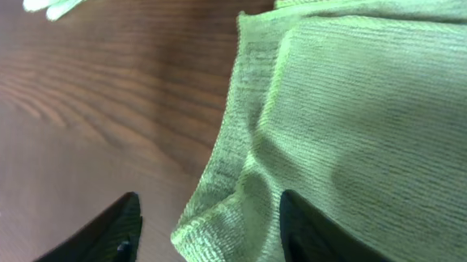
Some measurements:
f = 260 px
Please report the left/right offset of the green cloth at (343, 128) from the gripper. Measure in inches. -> 2.2 in right
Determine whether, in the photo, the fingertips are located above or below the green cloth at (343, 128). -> below
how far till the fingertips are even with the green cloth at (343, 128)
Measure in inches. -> 1.0 in
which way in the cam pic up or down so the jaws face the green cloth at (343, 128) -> up
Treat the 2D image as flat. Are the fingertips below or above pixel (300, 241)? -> above
